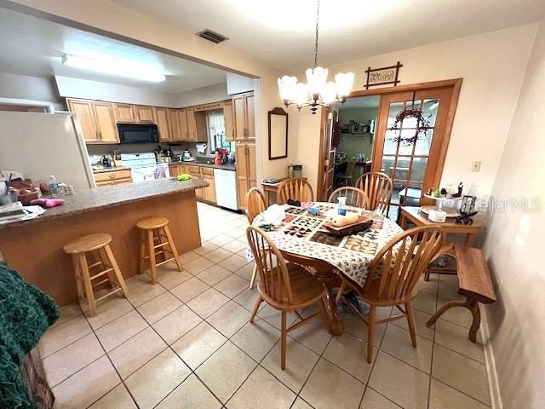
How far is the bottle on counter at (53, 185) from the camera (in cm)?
223.8
